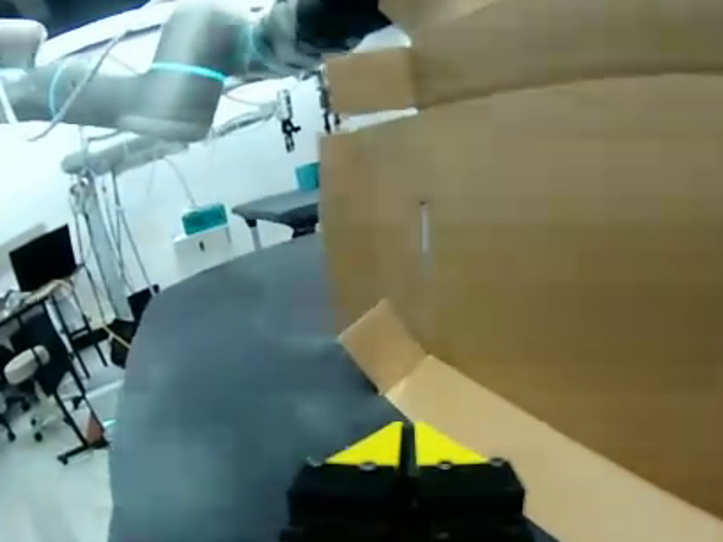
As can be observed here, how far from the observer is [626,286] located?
9.7 cm

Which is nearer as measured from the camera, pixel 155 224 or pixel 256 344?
pixel 256 344

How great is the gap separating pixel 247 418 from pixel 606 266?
0.677 ft

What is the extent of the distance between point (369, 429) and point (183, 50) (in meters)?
0.389

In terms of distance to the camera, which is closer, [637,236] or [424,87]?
[637,236]

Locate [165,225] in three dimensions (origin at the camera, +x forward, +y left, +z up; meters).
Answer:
(2.594, 1.533, 0.354)

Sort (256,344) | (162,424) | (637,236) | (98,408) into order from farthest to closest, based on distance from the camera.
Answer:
(98,408) > (256,344) > (162,424) > (637,236)

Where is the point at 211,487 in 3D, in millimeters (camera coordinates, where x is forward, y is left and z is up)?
(154, 79, -108)

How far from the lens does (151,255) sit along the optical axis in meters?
2.574

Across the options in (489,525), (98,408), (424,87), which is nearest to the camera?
(489,525)

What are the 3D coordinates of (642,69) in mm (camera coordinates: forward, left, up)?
(74, -81, 61)

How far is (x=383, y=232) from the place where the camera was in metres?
0.222

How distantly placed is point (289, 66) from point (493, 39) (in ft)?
0.969

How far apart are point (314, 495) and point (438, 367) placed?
0.151m

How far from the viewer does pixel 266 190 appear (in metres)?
2.930

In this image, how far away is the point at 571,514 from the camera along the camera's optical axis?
0.327 ft

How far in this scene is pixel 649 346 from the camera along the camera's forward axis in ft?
0.301

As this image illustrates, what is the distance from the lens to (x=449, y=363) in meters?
0.205

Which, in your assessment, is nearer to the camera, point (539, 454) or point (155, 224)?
point (539, 454)

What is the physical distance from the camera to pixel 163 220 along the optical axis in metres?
2.582

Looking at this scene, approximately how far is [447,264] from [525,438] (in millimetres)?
92

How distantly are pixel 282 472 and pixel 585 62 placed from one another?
8.43 inches

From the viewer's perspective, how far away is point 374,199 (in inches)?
8.71
